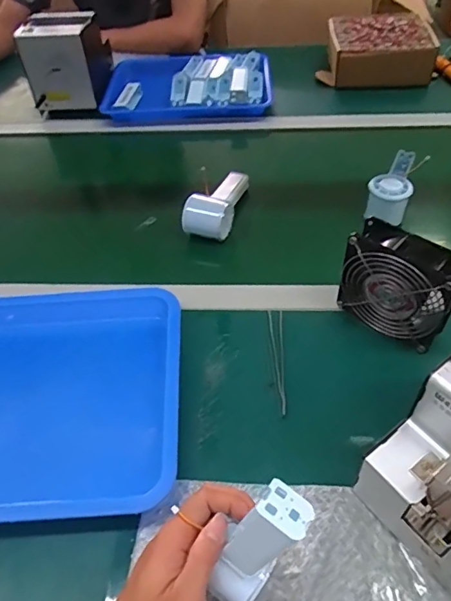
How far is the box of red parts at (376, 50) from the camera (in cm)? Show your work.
Edges: (327, 50), (438, 49)
Actual size ≈ 23.4 cm
Size in pixels = √((438 − 327)² + (50 − 49)²) = 111 px
Focal length ≈ 480 px
Depth = focal length × actual size / size in pixels = 480 × 23.4 / 111 = 101.2 cm
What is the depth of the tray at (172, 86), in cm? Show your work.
Edges: (104, 94), (271, 85)
Actual size ≈ 34.6 cm
Size in pixels = √((271 − 104)² + (94 − 85)²) = 167 px
Depth = focal length × actual size / size in pixels = 480 × 34.6 / 167 = 99.4 cm
